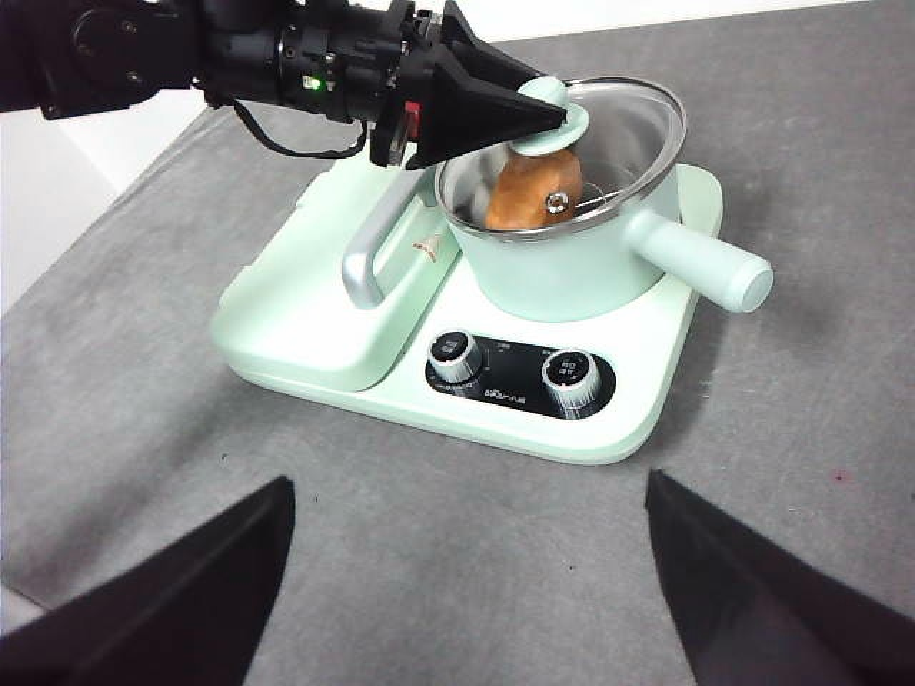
Am I closer to the lid at (622, 123) or to the orange-brown potato at (532, 190)?
[A] the lid
[B] the orange-brown potato
Answer: [B]
Please estimate how far the small steamer at (574, 272) lies ahead of the gripper tips along its pointing axis.
[A] 74.7 cm
[B] 27.9 cm
[C] 17.1 cm
[D] 45.7 cm
Answer: [B]
left or right of the jaws: the small steamer at (574, 272)
[A] right
[B] left
Answer: [A]
